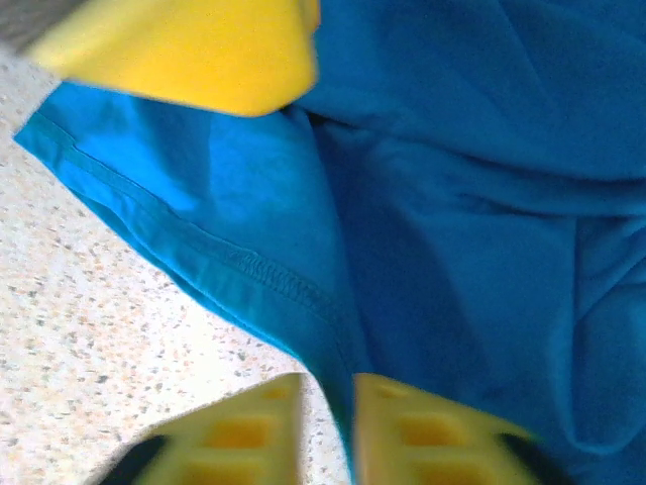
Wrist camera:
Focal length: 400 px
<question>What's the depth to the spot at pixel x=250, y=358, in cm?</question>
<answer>19 cm</answer>
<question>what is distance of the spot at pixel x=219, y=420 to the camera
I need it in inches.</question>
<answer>3 in</answer>
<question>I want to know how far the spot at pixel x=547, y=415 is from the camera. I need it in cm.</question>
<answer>15 cm</answer>
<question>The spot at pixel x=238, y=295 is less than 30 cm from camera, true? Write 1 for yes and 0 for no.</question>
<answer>1</answer>
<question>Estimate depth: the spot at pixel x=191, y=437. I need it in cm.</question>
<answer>6 cm</answer>
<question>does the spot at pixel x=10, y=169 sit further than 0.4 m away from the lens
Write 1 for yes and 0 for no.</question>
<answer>0</answer>
